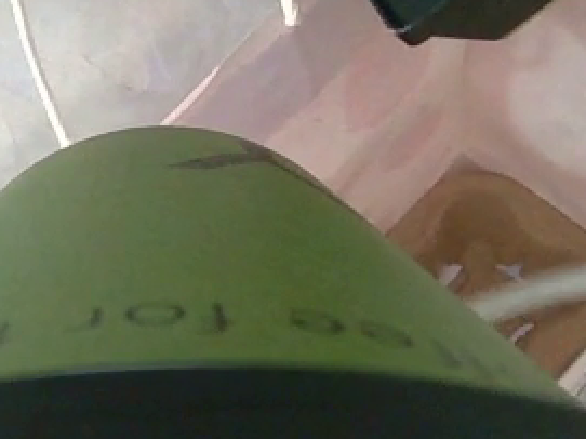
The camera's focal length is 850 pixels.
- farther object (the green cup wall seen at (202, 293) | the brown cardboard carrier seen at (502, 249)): The brown cardboard carrier.
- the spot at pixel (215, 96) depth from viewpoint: 0.255 m.
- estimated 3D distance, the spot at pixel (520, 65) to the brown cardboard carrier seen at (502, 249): 0.118 m.
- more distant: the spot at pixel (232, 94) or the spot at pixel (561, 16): The spot at pixel (561, 16).
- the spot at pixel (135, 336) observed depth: 0.060 m.
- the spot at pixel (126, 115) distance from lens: 0.553 m.
